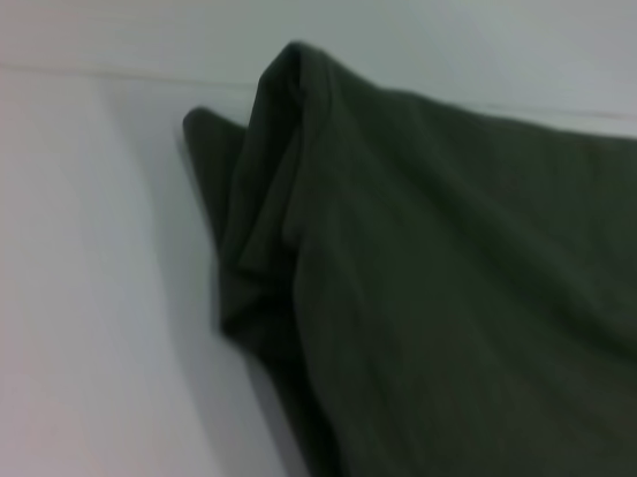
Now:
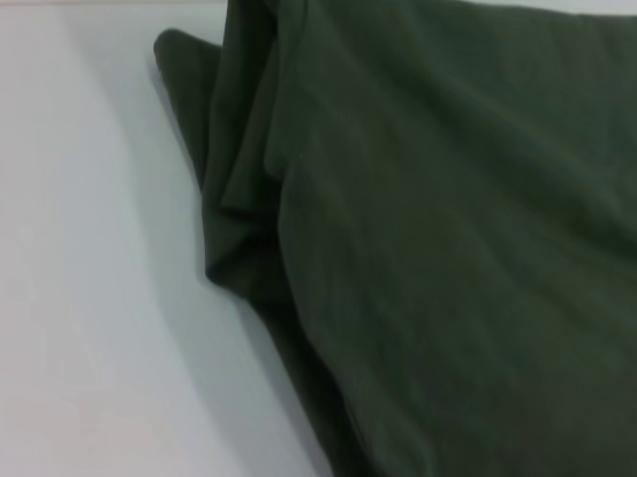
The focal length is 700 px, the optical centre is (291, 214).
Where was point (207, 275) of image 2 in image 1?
[221, 328]
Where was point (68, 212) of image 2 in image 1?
[97, 257]
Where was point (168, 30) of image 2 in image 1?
[198, 108]
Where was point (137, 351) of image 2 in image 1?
[151, 388]
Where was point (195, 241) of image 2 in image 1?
[209, 294]
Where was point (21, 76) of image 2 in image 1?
[64, 134]
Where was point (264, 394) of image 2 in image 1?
[264, 439]
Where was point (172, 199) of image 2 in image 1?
[191, 255]
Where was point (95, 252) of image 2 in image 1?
[119, 295]
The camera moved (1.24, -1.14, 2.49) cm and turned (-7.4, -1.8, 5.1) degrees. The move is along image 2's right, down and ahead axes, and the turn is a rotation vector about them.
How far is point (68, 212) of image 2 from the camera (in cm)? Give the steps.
Match in image 1: (97, 257)
Lens distortion: small
With the camera's turn undone = (97, 257) rotated by (7.4, 1.8, -5.1) degrees = (121, 183)
Disparity in x = 121 - 68 = 53 px
Pixels from centre = 121 - 291 = -170 px
Depth = (focal length * move right - pixels from centre * move ahead) / disparity = (700 * 1.24 - (-170) * 2.49) / 53 = (868 - (-423.3)) / 53 = 1291.3 / 53 = 24.4 cm
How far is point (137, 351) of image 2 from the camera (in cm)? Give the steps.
Match in image 1: (151, 388)
Lens distortion: small
With the camera's turn undone = (151, 388) rotated by (7.4, 1.8, -5.1) degrees = (188, 304)
Disparity in x = 188 - 137 = 51 px
Pixels from centre = 188 - 291 = -103 px
Depth = (focal length * move right - pixels from centre * move ahead) / disparity = (700 * 1.24 - (-103) * 2.49) / 51 = (868 - (-256.47)) / 51 = 1124.47 / 51 = 22.0 cm
